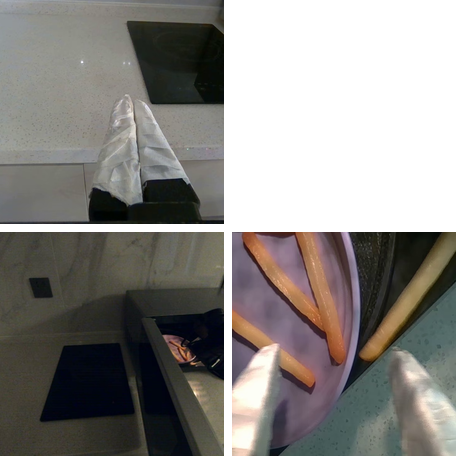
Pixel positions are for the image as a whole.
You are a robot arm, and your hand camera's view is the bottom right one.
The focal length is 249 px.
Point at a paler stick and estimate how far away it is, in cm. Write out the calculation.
Pixel: (413, 294)
Edges: (405, 286), (423, 298)
Size in pixels = √((423 − 405)² + (298 − 286)²) = 22 px
Real size ≈ 1.1 cm
Depth = focal length × real size ÷ size in pixels = 249 × 1.1 ÷ 22 = 12.5 cm
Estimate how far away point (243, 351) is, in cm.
19.1
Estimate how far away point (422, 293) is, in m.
0.126
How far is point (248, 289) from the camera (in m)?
0.172
